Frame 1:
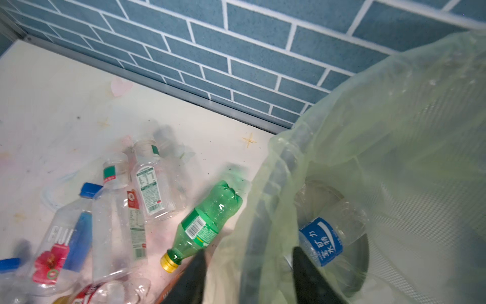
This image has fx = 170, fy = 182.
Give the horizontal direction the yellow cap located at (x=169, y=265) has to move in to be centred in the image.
Right
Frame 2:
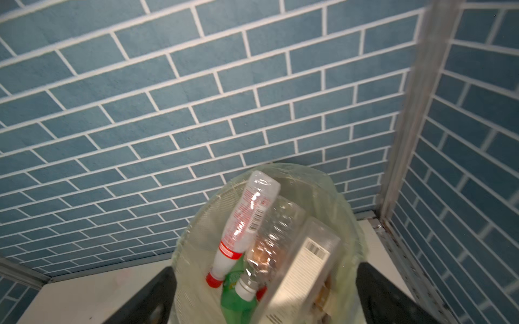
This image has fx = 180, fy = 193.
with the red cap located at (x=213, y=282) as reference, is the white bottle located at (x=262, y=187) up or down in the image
Up
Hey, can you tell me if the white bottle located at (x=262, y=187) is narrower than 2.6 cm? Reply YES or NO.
NO
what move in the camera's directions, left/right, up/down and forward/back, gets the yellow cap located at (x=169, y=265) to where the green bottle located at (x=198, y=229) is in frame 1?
Right: 4.8 cm, up: 5.6 cm and back: 0.2 cm
